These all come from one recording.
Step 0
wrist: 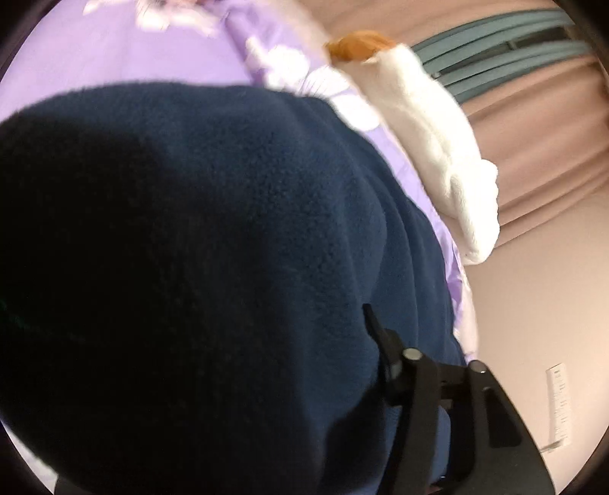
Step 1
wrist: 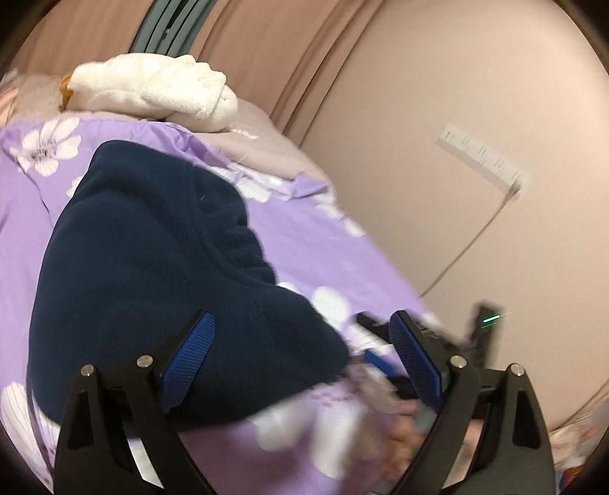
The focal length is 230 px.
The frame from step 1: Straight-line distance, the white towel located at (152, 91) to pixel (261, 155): 34.4cm.
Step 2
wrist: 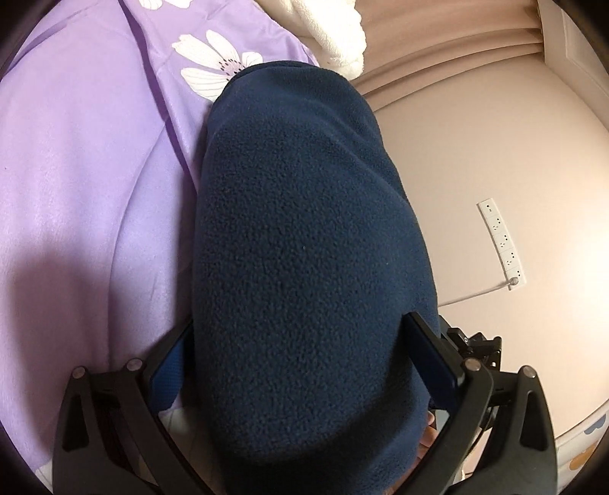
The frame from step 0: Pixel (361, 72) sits 33.0cm from the camera.
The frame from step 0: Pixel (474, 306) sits 98.2cm from the camera.
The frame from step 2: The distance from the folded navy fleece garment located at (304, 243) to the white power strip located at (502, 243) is 103.1cm.
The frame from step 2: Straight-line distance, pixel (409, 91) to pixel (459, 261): 101.9cm.
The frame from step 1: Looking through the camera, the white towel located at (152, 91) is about 36.8cm away.
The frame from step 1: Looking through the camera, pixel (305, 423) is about 17.2cm away.
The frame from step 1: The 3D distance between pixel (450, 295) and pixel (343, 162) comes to 80.8cm.
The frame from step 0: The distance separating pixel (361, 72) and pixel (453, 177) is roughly 25.5cm.
